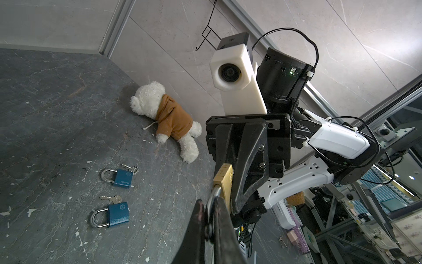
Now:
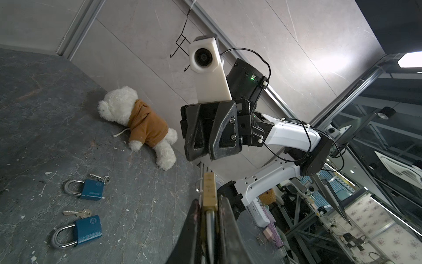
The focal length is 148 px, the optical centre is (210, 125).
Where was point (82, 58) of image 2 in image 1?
[119, 55]
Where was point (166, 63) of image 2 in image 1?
[192, 57]
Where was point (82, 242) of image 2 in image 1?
[113, 224]
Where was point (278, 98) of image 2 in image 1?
[315, 92]
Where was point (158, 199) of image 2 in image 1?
[180, 190]
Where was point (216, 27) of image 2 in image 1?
[245, 14]
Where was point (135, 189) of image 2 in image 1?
[160, 180]
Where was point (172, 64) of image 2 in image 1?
[198, 57]
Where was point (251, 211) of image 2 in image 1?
[275, 212]
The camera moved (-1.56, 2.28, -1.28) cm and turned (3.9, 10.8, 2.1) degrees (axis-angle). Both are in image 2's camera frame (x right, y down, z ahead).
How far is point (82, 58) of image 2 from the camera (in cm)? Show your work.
Match in image 1: (119, 55)
Lens distortion: small, but non-square pixels can throw off triangulation
Estimated depth ≈ 62.5 cm
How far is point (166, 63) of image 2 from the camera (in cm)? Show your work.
Match in image 1: (192, 57)
Lens distortion: small, but non-square pixels can throw off triangulation
Estimated depth ≈ 64.6 cm
